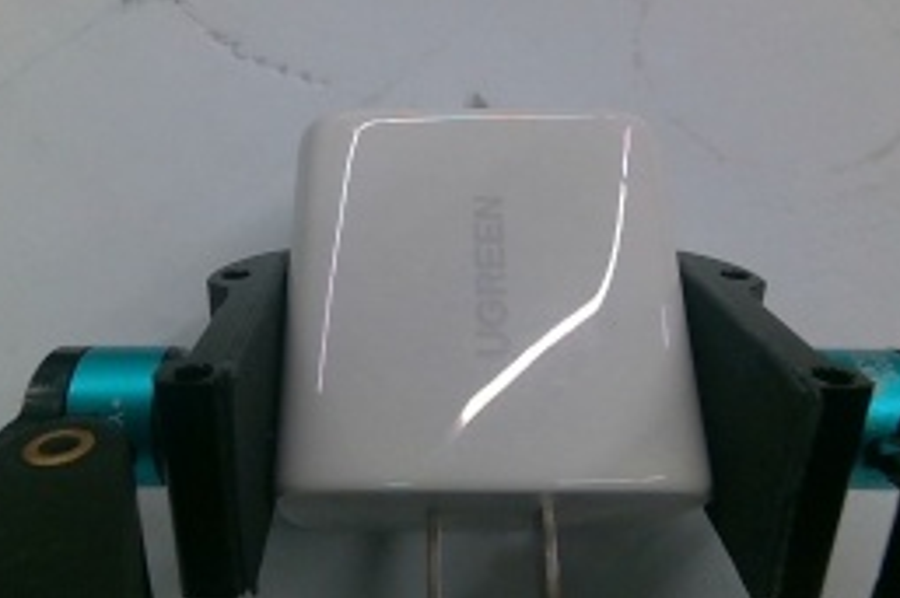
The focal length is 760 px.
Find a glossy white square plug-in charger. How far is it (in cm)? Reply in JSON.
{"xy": [495, 400], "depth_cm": 8.6}
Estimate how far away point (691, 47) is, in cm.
13.2
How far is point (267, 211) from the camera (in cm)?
10.1
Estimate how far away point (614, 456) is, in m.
0.084
